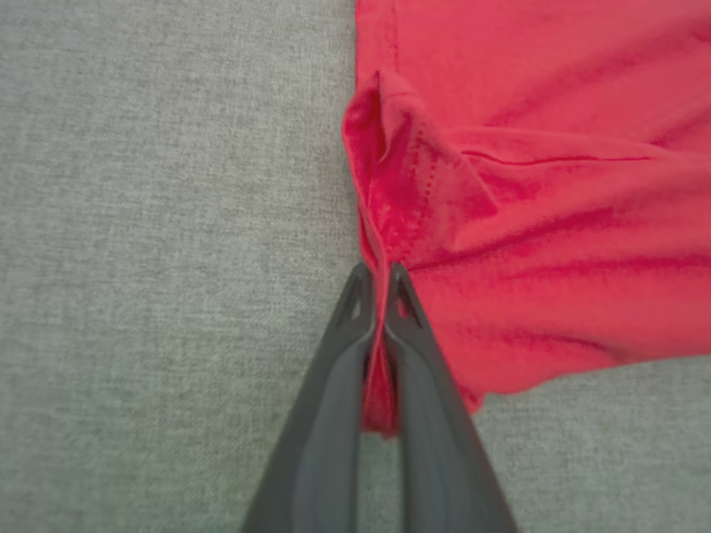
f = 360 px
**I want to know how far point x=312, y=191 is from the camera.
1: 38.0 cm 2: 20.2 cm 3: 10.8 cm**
3

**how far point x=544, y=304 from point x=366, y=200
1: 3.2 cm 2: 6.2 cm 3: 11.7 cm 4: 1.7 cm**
2

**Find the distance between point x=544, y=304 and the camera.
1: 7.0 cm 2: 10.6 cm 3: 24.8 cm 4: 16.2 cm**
2

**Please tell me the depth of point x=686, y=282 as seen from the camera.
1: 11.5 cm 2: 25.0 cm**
1

